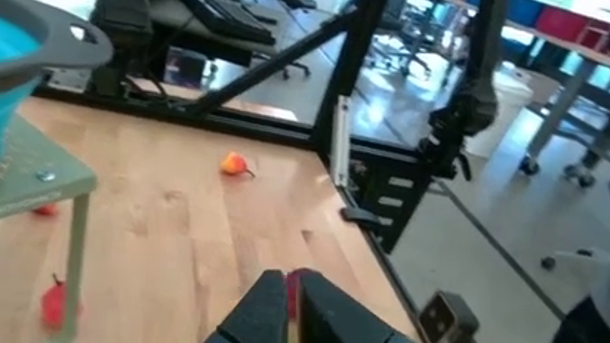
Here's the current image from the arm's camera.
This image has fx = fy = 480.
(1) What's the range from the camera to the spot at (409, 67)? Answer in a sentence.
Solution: The depth is 18.7 feet.
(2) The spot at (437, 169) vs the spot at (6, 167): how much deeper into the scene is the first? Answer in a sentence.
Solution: It's 2.2 feet deeper.
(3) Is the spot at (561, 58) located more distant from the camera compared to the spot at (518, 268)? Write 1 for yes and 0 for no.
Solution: 1
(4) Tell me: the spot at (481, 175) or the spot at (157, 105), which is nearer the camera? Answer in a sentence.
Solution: It's the spot at (157, 105).
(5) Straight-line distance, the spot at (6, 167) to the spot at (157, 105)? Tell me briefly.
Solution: ~1.7 feet
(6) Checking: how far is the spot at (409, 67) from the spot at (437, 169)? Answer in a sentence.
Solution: That's roughly 16.4 feet.
